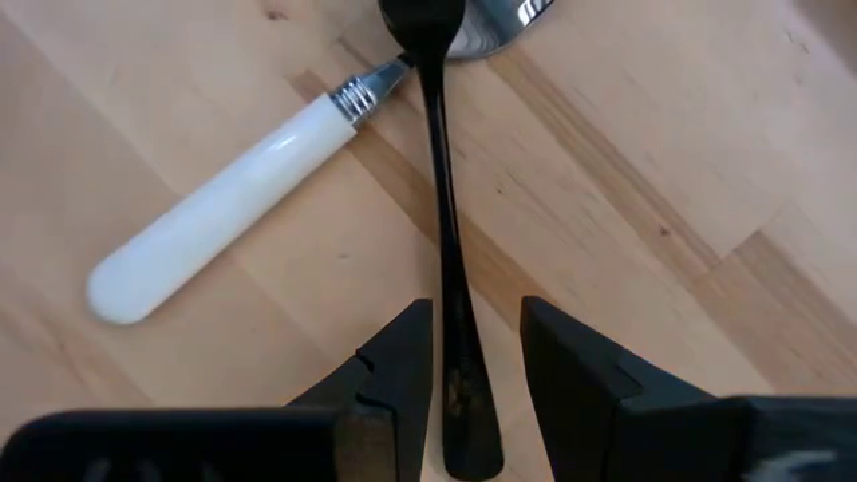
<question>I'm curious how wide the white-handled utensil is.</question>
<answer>I'd say 1.6cm.</answer>
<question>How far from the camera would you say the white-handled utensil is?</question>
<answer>12.0cm.</answer>
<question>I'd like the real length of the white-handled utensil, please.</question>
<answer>Somewhere around 11.0cm.</answer>
